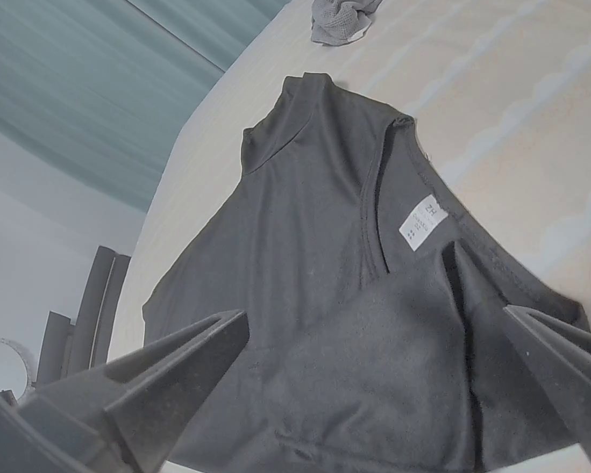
**Question:** Not the pixel distance, the real one: how far is pixel [269, 119] from pixel [546, 300] (inches)? Answer in a sentence.
**Answer:** In the real scene, pixel [269, 119] and pixel [546, 300] are separated by 15.3 inches, point to point.

**Question:** the depth at pixel [339, 220] (inches)? Answer in a sentence.
**Answer:** From where the picture was taken, pixel [339, 220] is about 8.4 inches away.

**Question:** Say whether pixel [473, 405] sits closer to the lens than pixel [269, 119] does. (Y/N)
**Answer:** Y

**Question:** Find the distance between pixel [417, 312] and pixel [187, 84]. (in inches) Answer in a sentence.
**Answer:** The Euclidean distance from pixel [417, 312] to pixel [187, 84] measures 76.0 inches.

**Question:** Which of pixel [187, 84] and pixel [417, 312] is at the greater distance from the camera? Answer in a sentence.
**Answer:** Of pixel [187, 84] and pixel [417, 312], the more remote from the camera is pixel [187, 84].

